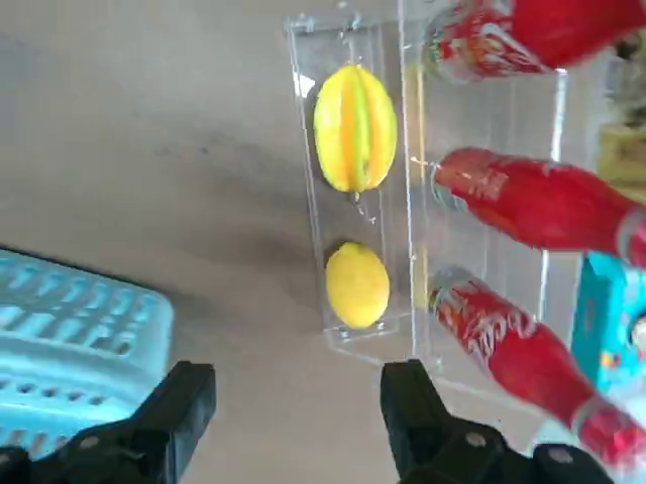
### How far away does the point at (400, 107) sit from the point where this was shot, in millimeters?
Estimated at 372 mm.

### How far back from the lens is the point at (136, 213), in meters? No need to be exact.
0.36 m or so.

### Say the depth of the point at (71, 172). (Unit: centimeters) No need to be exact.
The camera is 34 cm from the point at (71, 172).

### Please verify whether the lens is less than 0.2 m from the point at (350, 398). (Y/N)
N

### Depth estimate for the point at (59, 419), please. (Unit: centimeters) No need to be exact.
Somewhere near 40 cm.

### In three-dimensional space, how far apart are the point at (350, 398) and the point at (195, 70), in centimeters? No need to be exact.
Looks like 39 cm.

